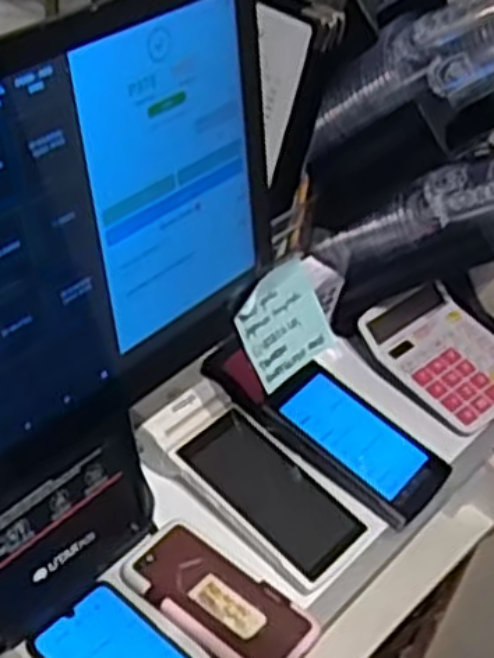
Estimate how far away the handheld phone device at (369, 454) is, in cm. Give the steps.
Edge pixels: (281, 387), (429, 503)
True size: about 15.8 cm
Apparent size = sqrt((429 - 281)^2 + (503 - 387)^2) = 188 px
Focal length: about 940 px
Distance from the camera = focal length * true size / apparent size = 940 * 15.8 / 188 = 79.0 cm
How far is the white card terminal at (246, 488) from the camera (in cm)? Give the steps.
Edge pixels: (162, 406), (350, 562)
True size: about 19.5 cm
Apparent size = sqrt((350 - 162)^2 + (562 - 406)^2) = 244 px
Distance from the camera = focal length * true size / apparent size = 940 * 19.5 / 244 = 75.1 cm
